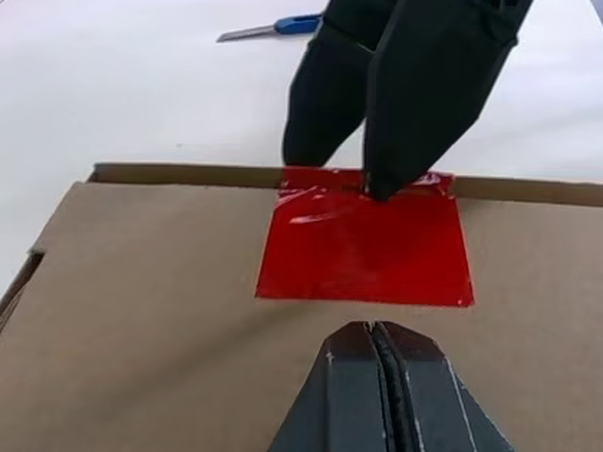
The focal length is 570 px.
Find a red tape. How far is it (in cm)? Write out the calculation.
Pixel: (365, 251)
Endpoints: (268, 232), (463, 241)
Size in the image = √((463 − 268)² + (241 − 232)²) = 195 px
True size ≈ 4.5 cm
Distance from the camera = focal length × true size / size in the image = 570 × 4.5 / 195 = 13.2 cm
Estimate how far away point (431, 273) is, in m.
0.12
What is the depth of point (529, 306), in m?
0.12
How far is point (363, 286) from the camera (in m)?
0.12
